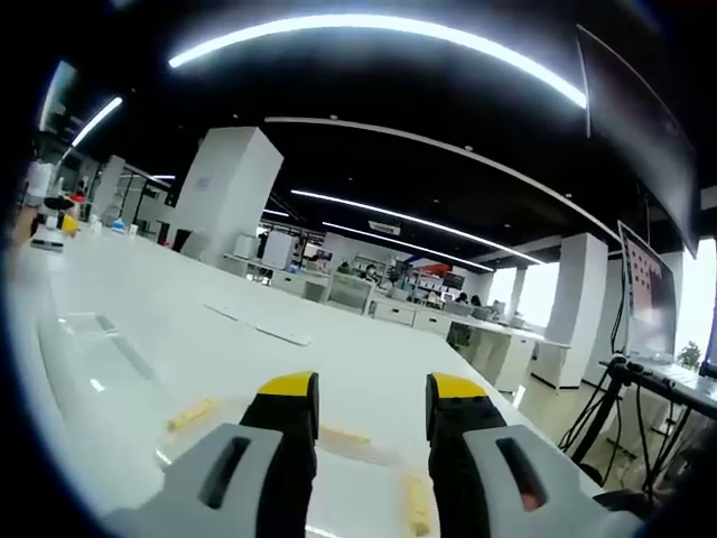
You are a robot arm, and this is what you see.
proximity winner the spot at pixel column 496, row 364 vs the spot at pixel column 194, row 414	spot at pixel column 194, row 414
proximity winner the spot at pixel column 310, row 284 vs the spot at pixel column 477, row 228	spot at pixel column 310, row 284
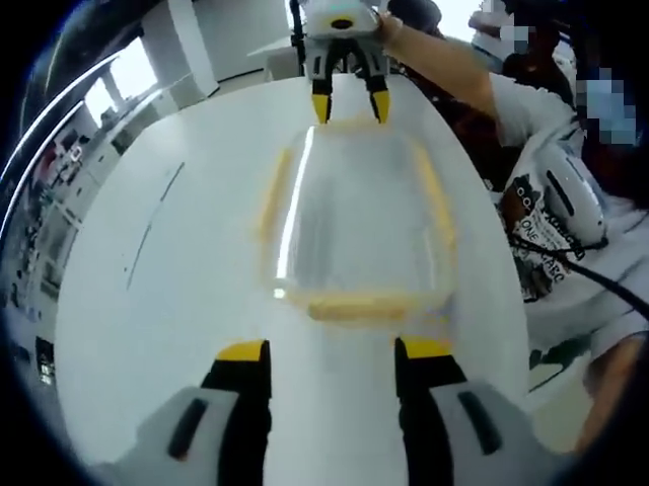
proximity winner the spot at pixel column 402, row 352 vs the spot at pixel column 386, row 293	spot at pixel column 402, row 352
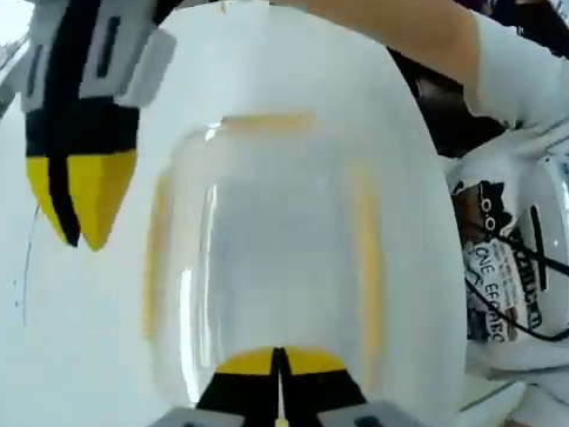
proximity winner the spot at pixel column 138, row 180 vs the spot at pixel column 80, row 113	spot at pixel column 80, row 113
